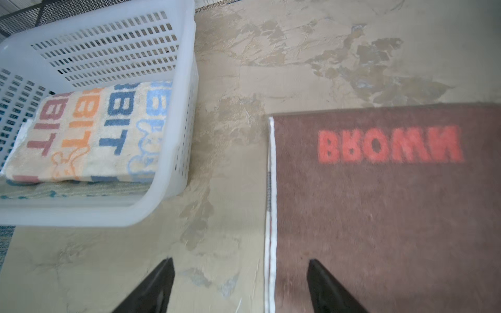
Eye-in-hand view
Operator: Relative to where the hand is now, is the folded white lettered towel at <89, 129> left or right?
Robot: left
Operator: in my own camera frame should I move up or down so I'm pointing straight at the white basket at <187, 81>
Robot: up
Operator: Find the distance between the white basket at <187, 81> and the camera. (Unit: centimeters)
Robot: 17.2
